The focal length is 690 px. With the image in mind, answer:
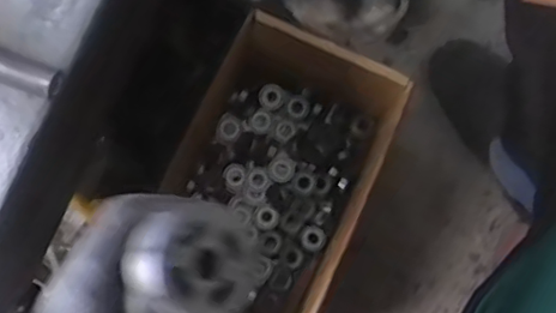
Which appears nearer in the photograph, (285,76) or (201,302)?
(201,302)

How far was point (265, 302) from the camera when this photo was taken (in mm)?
808

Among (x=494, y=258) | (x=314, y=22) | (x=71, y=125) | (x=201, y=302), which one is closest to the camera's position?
(x=201, y=302)

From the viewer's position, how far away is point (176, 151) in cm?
81.5

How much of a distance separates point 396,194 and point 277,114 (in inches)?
7.42

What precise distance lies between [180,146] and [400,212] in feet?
0.96

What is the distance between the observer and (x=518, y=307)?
1.497ft

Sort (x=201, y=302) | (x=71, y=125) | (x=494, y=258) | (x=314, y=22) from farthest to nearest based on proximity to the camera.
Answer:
(x=494, y=258) → (x=71, y=125) → (x=314, y=22) → (x=201, y=302)

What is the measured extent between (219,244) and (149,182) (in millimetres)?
507

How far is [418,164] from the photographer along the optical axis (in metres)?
0.90

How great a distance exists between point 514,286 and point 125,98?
0.48 metres

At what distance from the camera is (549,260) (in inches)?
18.08

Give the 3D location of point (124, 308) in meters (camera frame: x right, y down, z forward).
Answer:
(-0.066, 0.066, 0.295)

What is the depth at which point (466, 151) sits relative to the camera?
898 millimetres

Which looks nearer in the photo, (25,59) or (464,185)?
(25,59)

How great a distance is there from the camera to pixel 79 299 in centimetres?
28.9

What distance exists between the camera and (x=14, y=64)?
436 millimetres

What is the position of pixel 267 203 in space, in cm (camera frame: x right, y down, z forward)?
(-1.2, 5.6, 82.8)

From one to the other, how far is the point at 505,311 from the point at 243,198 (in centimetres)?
41.7

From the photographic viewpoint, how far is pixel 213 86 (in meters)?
0.82

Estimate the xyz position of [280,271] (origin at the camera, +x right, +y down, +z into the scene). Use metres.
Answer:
(0.003, 0.135, 0.814)

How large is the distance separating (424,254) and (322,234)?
0.475 ft

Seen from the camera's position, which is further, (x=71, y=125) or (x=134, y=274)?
(x=71, y=125)
